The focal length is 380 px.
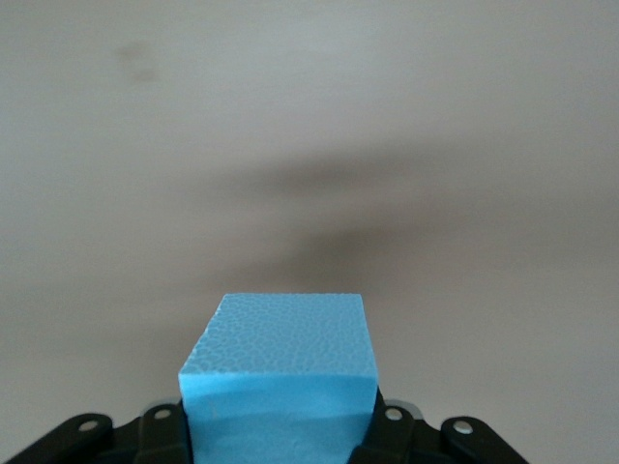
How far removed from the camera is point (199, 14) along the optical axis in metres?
0.262

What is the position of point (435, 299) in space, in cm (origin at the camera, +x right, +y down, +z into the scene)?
(11.2, 5.7, 34.0)

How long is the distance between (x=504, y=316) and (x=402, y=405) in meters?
0.134

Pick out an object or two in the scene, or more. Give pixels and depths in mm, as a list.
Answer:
- blue block [280,372]: 118 mm

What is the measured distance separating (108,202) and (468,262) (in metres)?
0.312

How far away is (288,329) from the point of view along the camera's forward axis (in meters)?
0.144

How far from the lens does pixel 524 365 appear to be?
36.2 centimetres

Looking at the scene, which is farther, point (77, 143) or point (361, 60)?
point (77, 143)

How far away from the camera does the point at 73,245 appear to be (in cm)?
32.6

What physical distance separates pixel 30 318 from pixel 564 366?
1.689 ft

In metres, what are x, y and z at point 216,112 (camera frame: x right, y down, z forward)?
(-0.074, -0.095, 0.286)

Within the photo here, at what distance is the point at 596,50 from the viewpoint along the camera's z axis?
267mm

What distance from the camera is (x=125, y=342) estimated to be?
0.359m

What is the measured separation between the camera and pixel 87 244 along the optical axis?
12.81 inches

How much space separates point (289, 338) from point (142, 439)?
56 millimetres

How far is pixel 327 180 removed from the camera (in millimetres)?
303

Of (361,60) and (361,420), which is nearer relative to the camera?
(361,420)

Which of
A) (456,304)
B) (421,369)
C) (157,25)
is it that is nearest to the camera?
(157,25)
